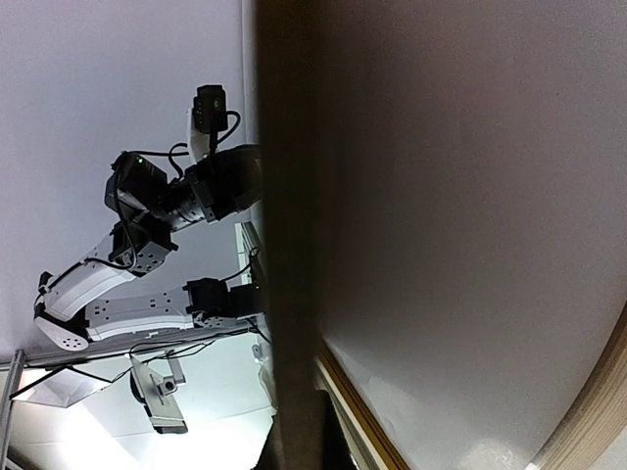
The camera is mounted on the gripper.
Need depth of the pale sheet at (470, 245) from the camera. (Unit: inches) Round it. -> 6 inches
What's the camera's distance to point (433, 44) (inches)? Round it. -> 5 inches
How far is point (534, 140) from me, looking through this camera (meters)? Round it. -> 0.10 meters
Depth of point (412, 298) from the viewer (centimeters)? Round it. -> 20 centimeters
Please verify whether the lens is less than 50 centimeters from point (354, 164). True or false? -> true
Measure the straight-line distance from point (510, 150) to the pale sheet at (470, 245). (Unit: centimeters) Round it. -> 5 centimeters
